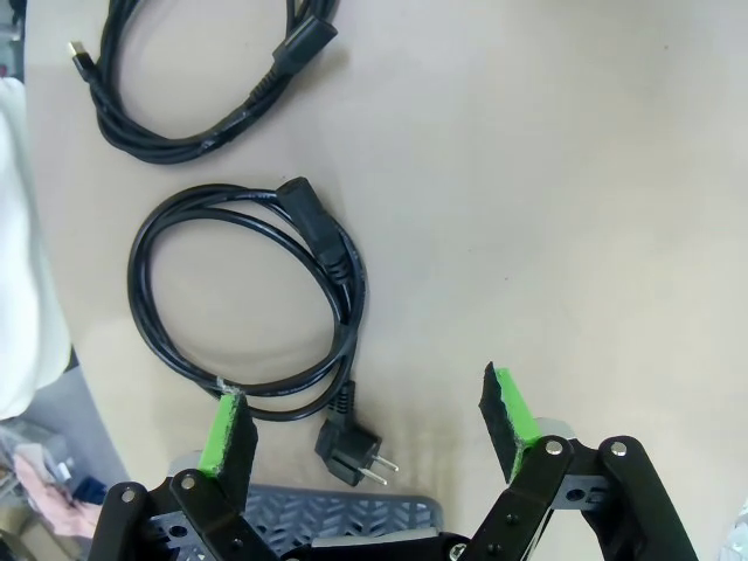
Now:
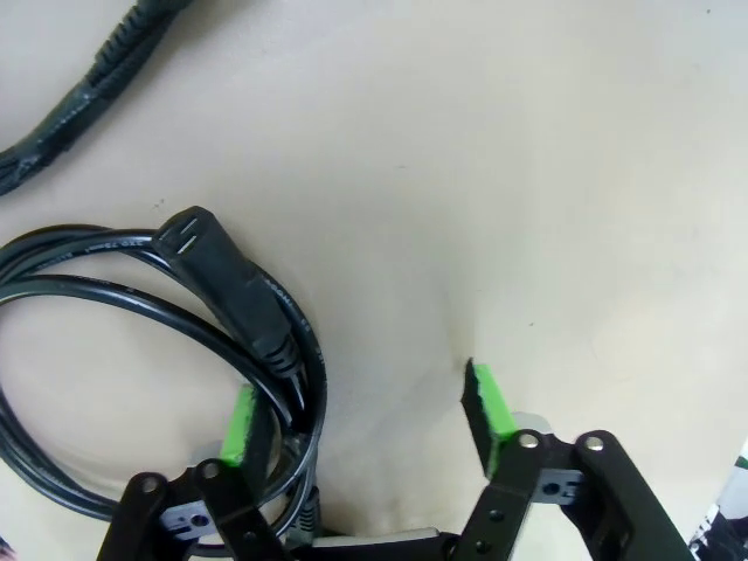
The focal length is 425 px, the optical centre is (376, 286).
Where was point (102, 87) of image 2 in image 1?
[253, 109]
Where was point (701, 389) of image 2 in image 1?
[692, 379]
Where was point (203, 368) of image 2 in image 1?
[293, 280]
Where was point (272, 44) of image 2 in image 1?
[347, 93]
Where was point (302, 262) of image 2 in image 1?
[358, 218]
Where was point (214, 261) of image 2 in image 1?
[304, 201]
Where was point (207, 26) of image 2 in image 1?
[312, 81]
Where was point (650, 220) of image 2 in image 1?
[609, 211]
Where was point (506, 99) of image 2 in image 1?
[486, 125]
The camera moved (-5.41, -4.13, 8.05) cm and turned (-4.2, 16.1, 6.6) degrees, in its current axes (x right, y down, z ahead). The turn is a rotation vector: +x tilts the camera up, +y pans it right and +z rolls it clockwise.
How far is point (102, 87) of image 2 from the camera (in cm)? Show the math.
Match in image 1: (253, 109)
Lens distortion: too large to triangulate
Estimated depth ≈ 9.0 cm
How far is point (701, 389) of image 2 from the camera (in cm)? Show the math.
Match in image 1: (692, 379)
Lens distortion: too large to triangulate
Estimated depth ≈ 20.4 cm
